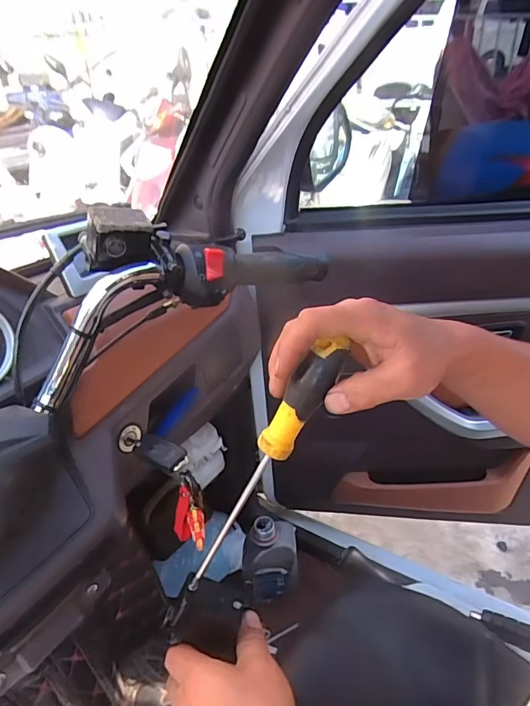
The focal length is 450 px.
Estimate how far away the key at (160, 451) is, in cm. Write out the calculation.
Endpoints: (139, 441), (185, 466)
True size ≈ 6.1 cm
Apparent size = √((185 − 139)² + (466 − 441)²) = 52 px
Depth = focal length × true size / apparent size = 450 × 6.1 / 52 = 52.8 cm
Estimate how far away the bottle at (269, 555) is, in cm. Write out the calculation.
Endpoints: (263, 515), (263, 603)
True size ≈ 16.7 cm
Apparent size = 603 − 515 = 88 px
Depth = focal length × true size / apparent size = 450 × 16.7 / 88 = 85.4 cm
